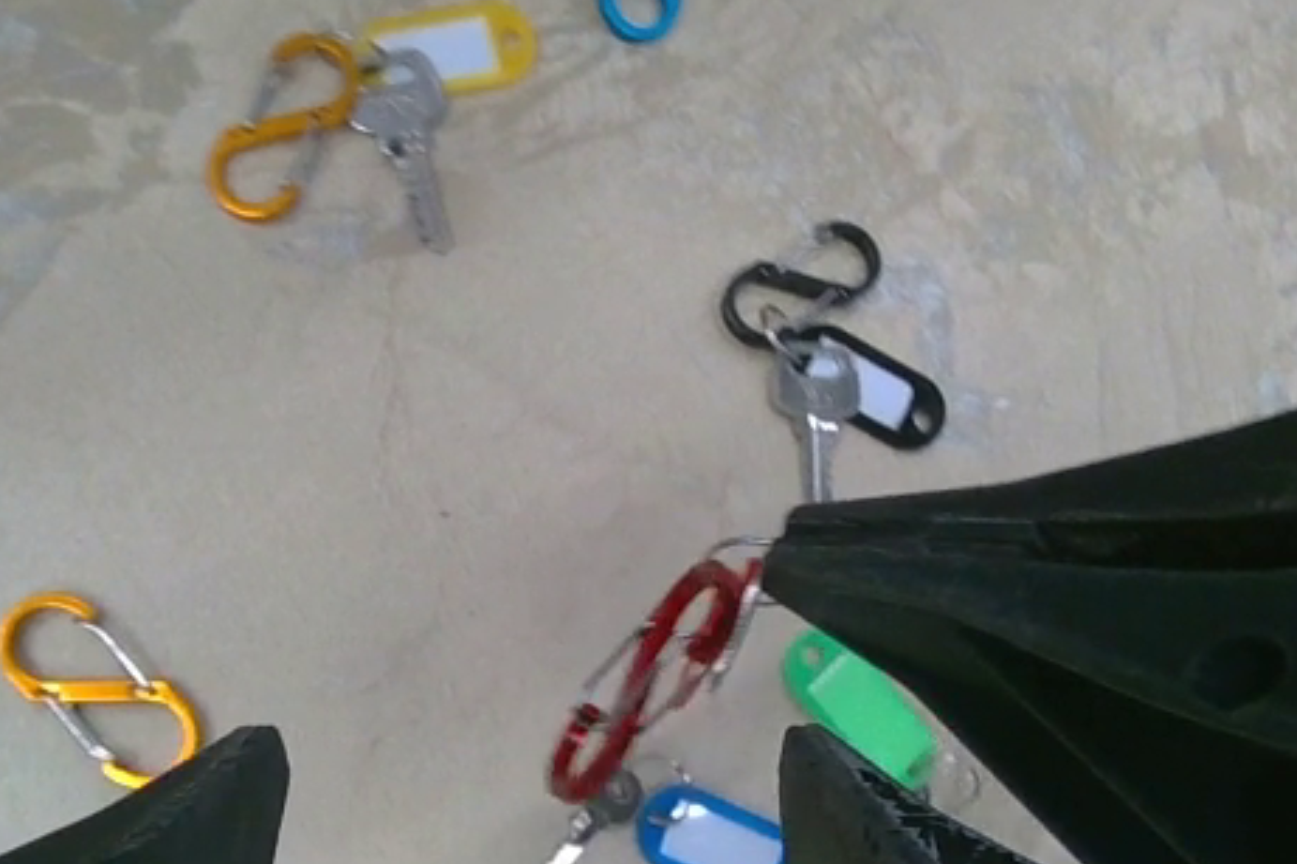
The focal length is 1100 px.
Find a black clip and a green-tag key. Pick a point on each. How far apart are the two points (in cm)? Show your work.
Black clip: pixel (803, 282), depth: about 29.5 cm
Green-tag key: pixel (853, 699), depth: about 28.2 cm
Offset across the image: about 11.1 cm
Depth offset = 29.5 - 28.2 = 1.3 cm
Distance = sqrt(offset across the image^2 + depth offset^2) = sqrt(11.1^2 + 1.3^2) = 11.2 cm
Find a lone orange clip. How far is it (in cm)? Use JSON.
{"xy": [94, 688], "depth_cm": 23.9}
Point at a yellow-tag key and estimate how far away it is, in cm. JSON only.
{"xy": [414, 108], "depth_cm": 27.8}
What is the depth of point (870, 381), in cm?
29.8
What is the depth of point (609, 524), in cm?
27.7
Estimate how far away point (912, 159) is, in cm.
31.6
